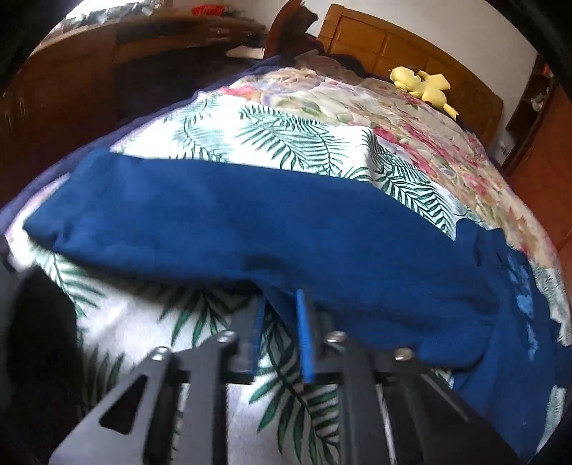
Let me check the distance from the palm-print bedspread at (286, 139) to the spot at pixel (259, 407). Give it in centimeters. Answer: Around 25.1 cm.
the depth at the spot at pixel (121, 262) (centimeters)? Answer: Around 9.2 cm.
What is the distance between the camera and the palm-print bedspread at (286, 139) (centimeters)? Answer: Around 23.9 cm.
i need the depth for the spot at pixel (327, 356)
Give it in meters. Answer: Around 0.066 m.
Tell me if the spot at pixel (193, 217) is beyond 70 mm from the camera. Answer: Yes.
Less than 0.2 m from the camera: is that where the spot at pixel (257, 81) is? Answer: No.
